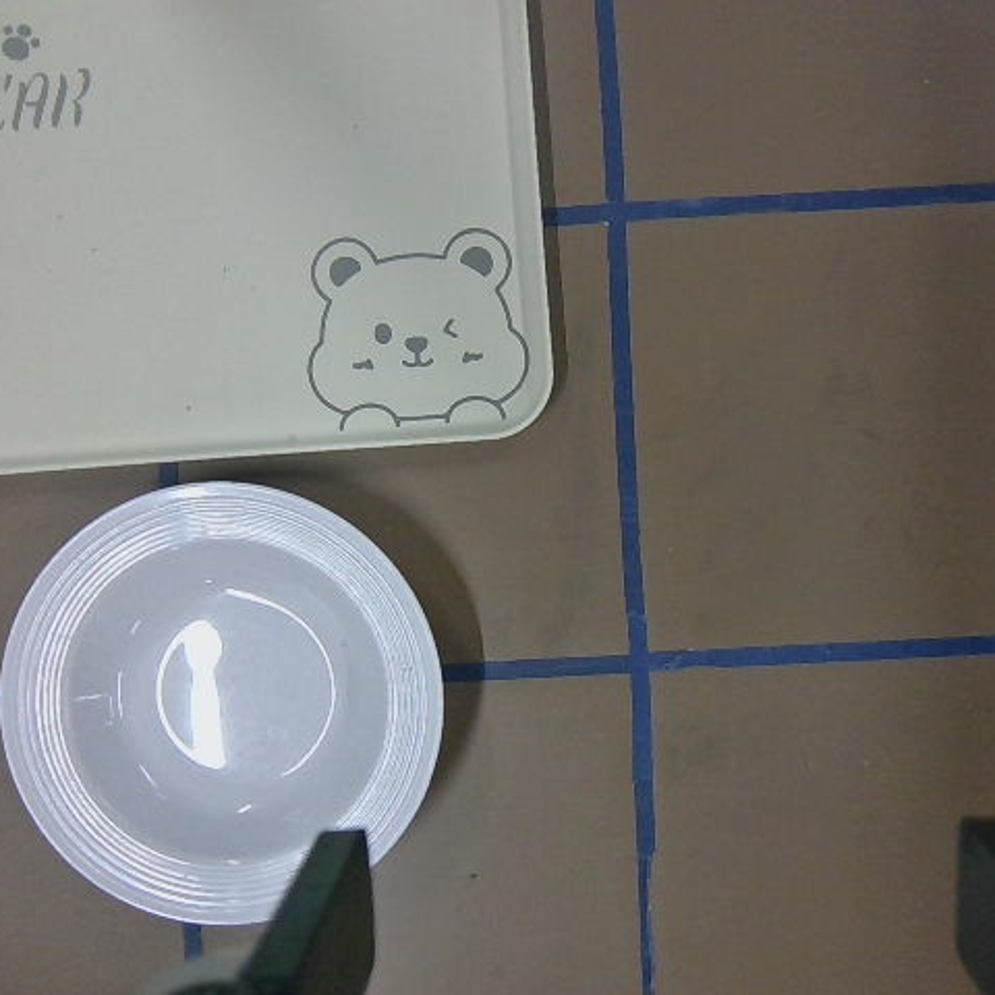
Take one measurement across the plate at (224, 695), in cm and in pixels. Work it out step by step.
Actual span ≈ 22.2 cm
Opposite edges: (23, 800), (415, 597)
Apparent span = √((415 - 23)² + (800 - 597)²) = 441 px
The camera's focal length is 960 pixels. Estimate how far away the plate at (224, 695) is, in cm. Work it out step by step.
Depth = focal length · actual span / apparent span = 960 · 22.2 / 441 = 48.3 cm
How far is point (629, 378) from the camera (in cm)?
50.6
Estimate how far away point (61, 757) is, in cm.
48.4
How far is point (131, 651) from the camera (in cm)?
49.7
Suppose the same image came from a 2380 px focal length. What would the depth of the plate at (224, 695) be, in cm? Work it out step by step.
Depth = focal length · actual span / apparent span = 2380 · 22.2 / 441 = 119.8 cm
